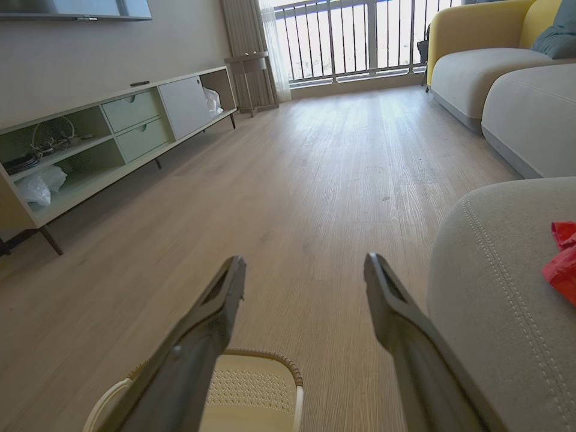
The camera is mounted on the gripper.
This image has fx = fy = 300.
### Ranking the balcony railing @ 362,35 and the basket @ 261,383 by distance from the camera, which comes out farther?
The balcony railing.

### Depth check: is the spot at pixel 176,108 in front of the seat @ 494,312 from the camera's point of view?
No.

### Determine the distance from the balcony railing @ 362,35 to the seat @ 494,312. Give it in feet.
~11.7 feet.

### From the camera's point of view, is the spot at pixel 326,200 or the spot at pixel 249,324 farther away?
The spot at pixel 326,200.

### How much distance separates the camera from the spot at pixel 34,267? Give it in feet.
~3.8 feet.

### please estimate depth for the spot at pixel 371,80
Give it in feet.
~10.3 feet.

